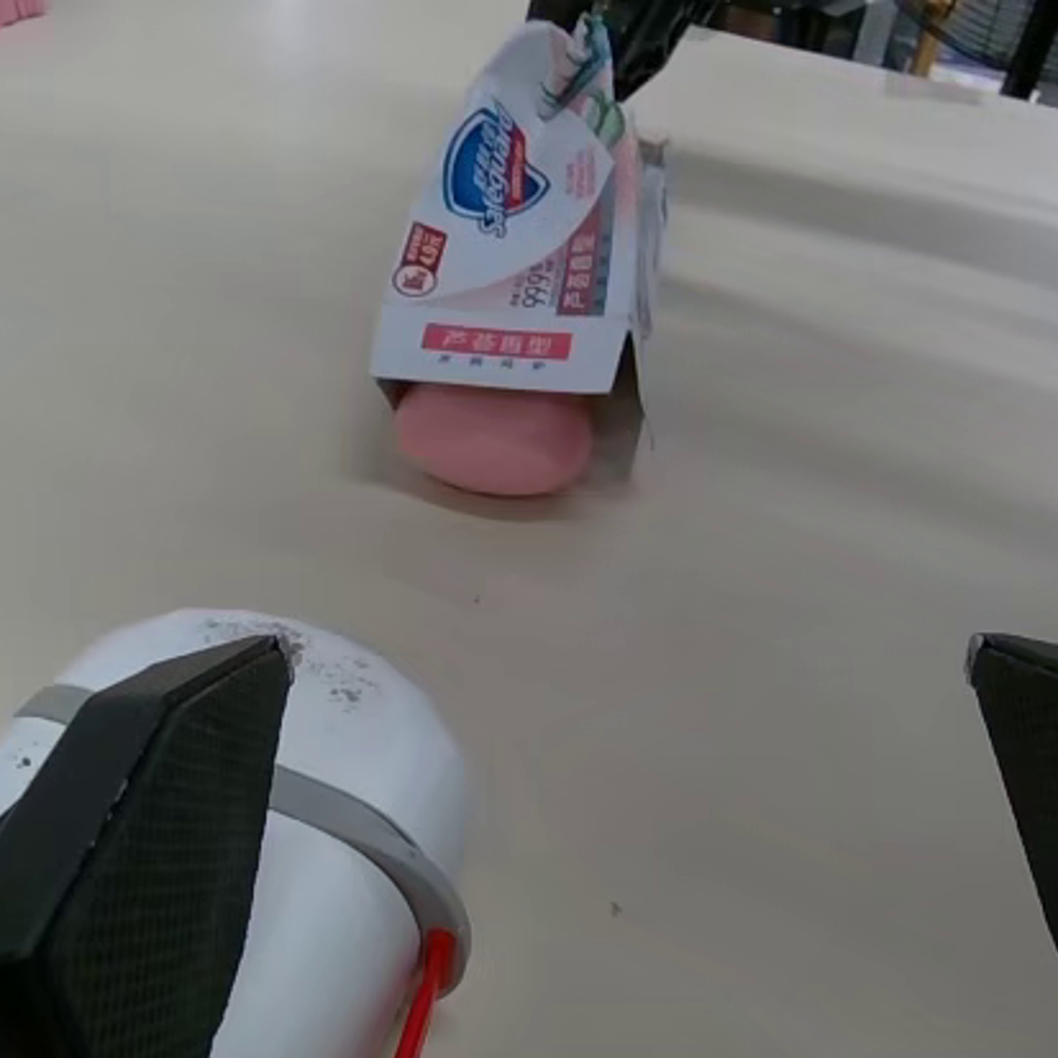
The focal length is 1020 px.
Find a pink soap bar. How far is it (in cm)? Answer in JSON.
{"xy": [498, 444], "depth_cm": 22.9}
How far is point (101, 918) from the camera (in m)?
0.062
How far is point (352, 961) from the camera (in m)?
0.114
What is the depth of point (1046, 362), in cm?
34.3
